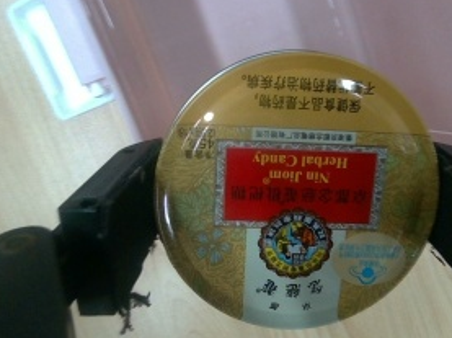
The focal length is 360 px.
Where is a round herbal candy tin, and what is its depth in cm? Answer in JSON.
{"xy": [297, 177], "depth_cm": 8.0}
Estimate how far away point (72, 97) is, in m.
0.134
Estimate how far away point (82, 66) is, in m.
0.114
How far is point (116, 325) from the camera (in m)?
0.262
